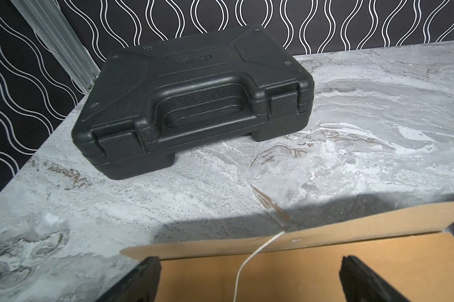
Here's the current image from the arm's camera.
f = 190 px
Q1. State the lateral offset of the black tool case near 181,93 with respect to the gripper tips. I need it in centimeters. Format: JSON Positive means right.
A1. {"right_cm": -7.2}

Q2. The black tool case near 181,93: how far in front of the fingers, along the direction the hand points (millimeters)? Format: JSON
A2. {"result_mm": 139}

